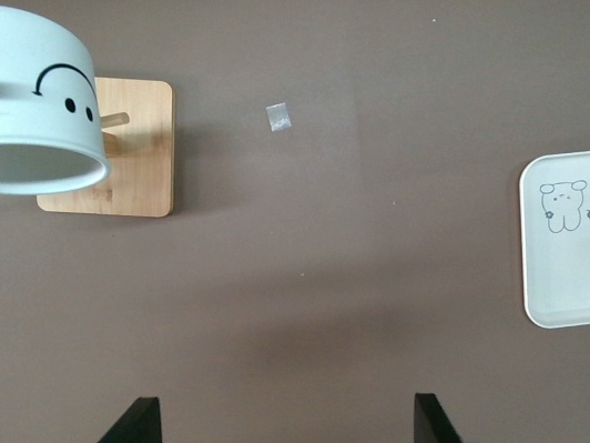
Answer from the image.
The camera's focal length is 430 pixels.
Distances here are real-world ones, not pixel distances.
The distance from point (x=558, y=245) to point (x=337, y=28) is 383 millimetres.
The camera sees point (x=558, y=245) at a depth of 523 millimetres.
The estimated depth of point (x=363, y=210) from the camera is 530 millimetres.
